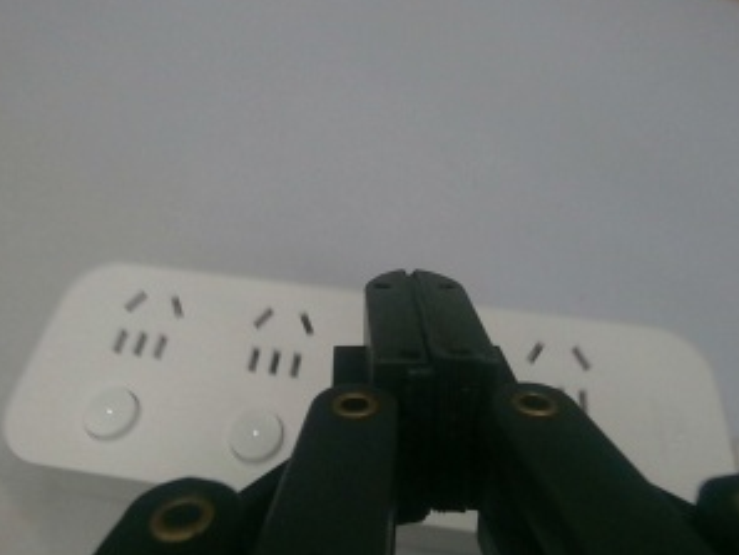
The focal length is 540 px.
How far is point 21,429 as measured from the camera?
146 mm

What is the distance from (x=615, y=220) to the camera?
23.9 cm

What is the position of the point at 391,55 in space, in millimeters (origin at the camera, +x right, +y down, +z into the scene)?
(12, -123, 302)

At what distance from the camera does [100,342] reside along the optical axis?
162 mm

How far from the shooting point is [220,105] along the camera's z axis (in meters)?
0.27

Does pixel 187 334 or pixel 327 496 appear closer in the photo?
pixel 327 496

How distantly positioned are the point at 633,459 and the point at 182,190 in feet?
0.66

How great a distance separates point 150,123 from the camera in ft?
0.86

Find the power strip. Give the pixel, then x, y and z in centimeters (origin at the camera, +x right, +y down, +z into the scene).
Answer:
[200, 367], at (-5.0, 2.7, 15.9)

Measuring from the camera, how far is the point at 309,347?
0.536ft

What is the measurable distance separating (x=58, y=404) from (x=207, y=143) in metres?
0.15

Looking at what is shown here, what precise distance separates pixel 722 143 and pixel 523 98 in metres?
0.10

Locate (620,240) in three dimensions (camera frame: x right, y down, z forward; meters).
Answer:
(0.106, -0.016, 0.233)

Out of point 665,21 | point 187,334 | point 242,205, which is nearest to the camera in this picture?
point 187,334

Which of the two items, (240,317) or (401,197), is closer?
(240,317)

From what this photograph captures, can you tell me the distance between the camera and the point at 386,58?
0.30m

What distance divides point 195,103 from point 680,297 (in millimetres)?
240

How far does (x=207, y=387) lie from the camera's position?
155 mm
